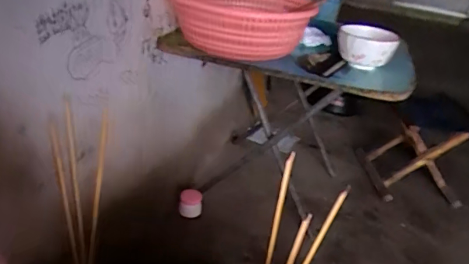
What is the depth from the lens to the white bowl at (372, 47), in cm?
97.2
